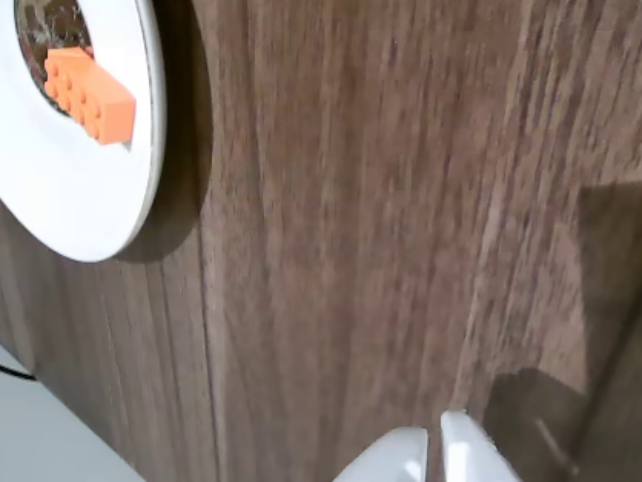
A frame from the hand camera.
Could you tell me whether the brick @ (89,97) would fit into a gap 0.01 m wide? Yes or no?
no
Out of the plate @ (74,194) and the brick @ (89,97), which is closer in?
The nearer one is the brick.
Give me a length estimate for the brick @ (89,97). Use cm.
About 4.1 cm, I think.
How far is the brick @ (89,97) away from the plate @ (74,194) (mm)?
Roughly 62 mm in a straight line.
